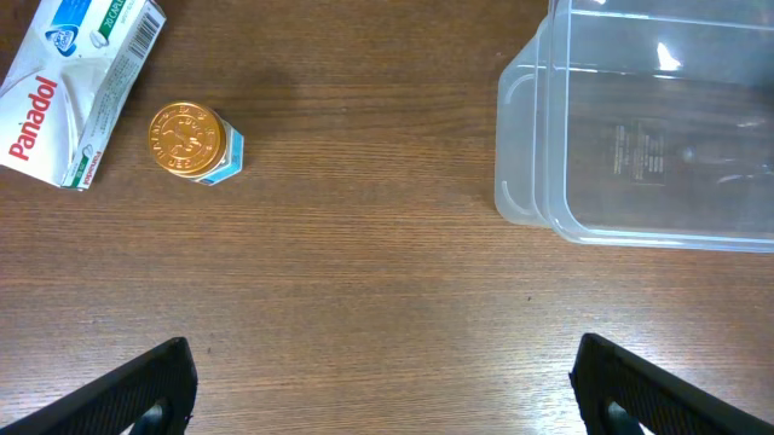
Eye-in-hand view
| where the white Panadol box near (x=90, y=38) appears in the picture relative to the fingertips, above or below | above |
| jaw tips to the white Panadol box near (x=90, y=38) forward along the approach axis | 17 centimetres |
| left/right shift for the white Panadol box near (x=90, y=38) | left by 17 centimetres |
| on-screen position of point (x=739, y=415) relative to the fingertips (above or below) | below |
